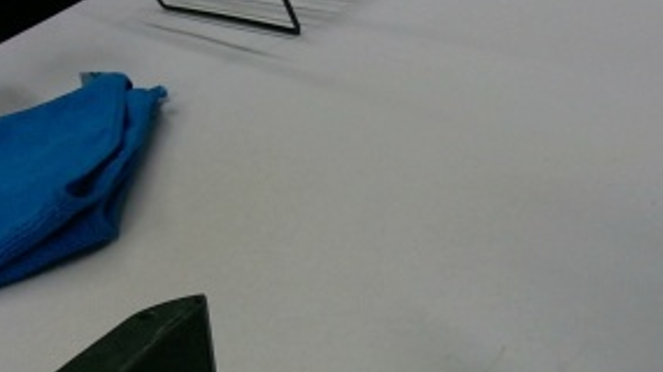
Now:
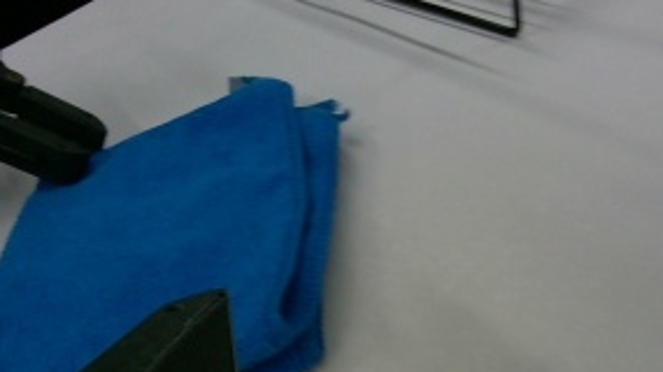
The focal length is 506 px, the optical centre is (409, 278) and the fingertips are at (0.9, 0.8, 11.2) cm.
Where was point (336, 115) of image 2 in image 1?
[158, 94]
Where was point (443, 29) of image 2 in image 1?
[240, 32]
